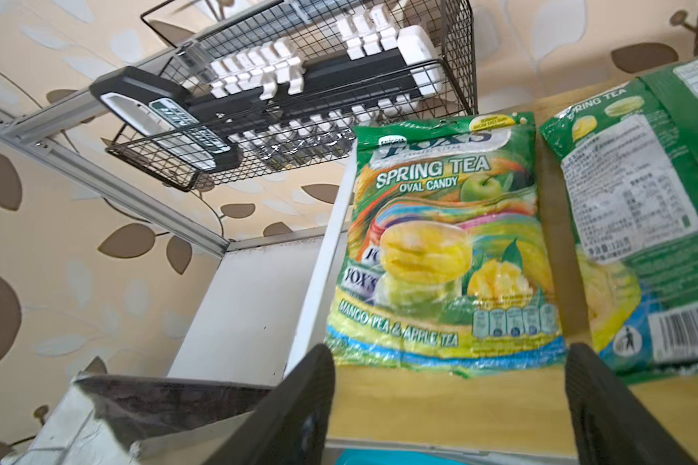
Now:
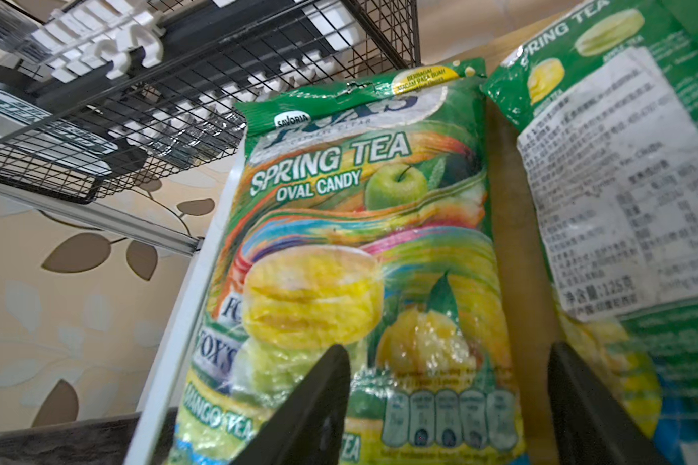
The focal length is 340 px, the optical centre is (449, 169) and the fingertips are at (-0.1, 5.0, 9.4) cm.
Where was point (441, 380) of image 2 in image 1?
[510, 302]
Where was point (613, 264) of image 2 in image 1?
[618, 232]
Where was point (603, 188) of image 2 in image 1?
[615, 188]
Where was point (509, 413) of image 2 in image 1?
[553, 314]
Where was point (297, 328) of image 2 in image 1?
[416, 269]
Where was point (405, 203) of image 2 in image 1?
[487, 198]
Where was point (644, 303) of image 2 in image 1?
[635, 250]
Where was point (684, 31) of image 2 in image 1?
[664, 110]
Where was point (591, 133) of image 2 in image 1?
[611, 156]
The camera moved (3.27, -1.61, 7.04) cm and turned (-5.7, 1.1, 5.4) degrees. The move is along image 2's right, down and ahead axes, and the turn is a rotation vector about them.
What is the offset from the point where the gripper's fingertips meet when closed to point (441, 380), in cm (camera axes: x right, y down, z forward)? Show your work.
Same point in image 1: (510, 302)
Lens distortion: small
Without the rotation = (510, 302) rotated by (5.7, -1.1, -5.4) degrees = (512, 258)
Shift in y = 258 - 380 = -122 px
Pixels from centre = 258 - 169 = 89 px
Depth = (focal length × move down - pixels from centre × move ahead) / shift = (340 × (-1.61) - 89 × 7.04) / (-122) = (-547.4 - 626.56) / (-122) = -1173.96 / (-122) = 9.6 cm
Right of the camera ≈ -0.2 cm
Down from the camera ≈ 5.6 cm
From the fingertips = (right, down, depth) - fingertips = (-0.2, 5.6, 9.6) - (-0.1, 5.0, 9.4) = (-0.1, 0.6, 0.2) cm
Would closing now pinch that exact spot? yes
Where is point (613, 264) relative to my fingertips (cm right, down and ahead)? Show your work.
Same point in image 1: (618, 232)
Lens distortion: small
Without the rotation = (618, 232) rotated by (5.7, -1.1, -5.4) degrees = (612, 182)
Shift in y = 182 - 264 = -82 px
Pixels from centre = 182 - 169 = 13 px
Depth = (focal length × move down - pixels from centre × move ahead) / shift = (340 × (-1.61) - 13 × 7.04) / (-82) = (-547.4 - 91.52) / (-82) = -638.92 / (-82) = 7.8 cm
Right of the camera ≈ 3.7 cm
Down from the camera ≈ 2.0 cm
From the fingertips = (right, down, depth) - fingertips = (3.7, 2.0, 7.8) - (-0.1, 5.0, 9.4) = (3.8, -3.0, -1.6) cm
Would closing now pinch that exact spot? no
